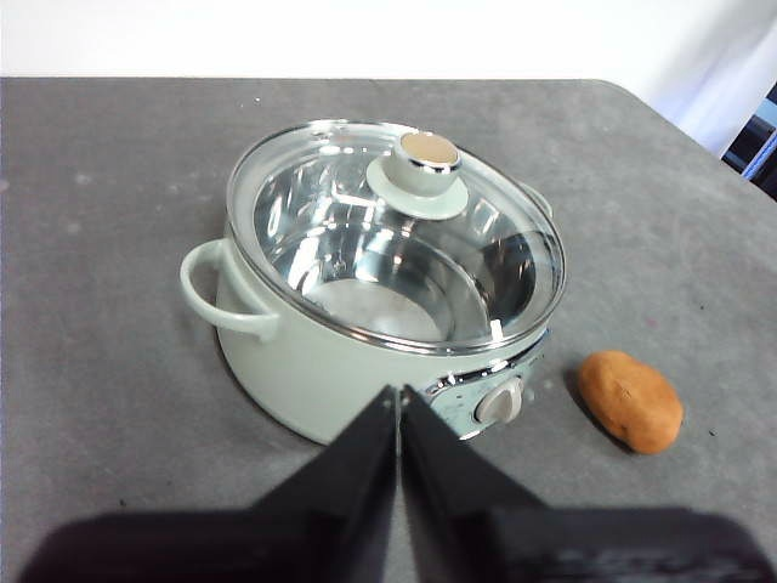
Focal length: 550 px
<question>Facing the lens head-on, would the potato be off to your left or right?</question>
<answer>left</answer>
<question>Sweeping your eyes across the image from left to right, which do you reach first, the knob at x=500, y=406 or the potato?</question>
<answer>the knob</answer>
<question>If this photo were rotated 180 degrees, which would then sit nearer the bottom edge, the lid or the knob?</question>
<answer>the lid</answer>
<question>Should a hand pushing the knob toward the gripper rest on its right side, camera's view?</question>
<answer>yes</answer>
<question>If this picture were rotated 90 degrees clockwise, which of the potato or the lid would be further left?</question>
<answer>the potato</answer>
